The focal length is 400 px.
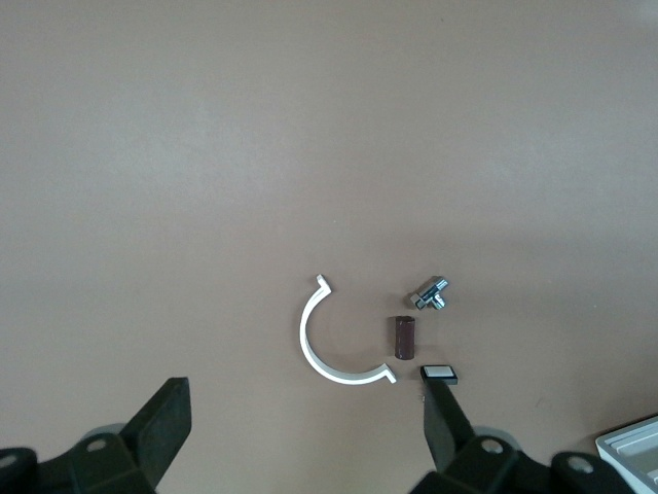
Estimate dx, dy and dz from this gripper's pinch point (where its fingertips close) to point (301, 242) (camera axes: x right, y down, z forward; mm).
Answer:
(-35, -76, 434)

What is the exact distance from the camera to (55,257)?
59.7cm

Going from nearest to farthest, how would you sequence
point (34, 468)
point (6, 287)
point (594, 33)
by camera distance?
point (34, 468), point (594, 33), point (6, 287)

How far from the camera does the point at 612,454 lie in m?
0.604

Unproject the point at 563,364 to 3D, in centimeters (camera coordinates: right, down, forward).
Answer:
(37.1, 18.1, 63.2)

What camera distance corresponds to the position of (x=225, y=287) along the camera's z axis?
607mm

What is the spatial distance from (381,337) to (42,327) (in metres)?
0.527

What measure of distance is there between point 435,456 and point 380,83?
52.9cm

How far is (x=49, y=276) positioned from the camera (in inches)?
23.67

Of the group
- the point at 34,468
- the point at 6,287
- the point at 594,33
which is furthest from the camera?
the point at 6,287

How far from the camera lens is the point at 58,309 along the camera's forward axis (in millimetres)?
609

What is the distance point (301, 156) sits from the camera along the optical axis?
581mm

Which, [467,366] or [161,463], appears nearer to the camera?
[161,463]

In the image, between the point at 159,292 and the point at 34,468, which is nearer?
the point at 34,468

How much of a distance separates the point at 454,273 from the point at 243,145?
0.369 m

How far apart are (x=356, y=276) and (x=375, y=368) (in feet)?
0.496

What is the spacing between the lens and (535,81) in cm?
57.0

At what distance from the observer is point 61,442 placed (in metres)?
0.639

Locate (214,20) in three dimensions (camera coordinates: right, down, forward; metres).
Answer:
(-0.165, -0.323, 0.553)

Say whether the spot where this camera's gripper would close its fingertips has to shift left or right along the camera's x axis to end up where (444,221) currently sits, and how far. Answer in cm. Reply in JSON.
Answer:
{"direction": "right", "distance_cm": 17.9}

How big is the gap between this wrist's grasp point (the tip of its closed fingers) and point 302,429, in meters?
0.529

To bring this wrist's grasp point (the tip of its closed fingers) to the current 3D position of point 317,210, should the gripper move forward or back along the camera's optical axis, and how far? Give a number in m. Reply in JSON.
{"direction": "forward", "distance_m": 0.427}

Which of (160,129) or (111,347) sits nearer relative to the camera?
(160,129)

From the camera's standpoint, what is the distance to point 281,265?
1.978 ft

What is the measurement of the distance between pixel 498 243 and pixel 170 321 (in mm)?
516

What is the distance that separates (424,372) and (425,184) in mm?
286

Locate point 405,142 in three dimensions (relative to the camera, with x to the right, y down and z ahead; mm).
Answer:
(107, -158, 580)
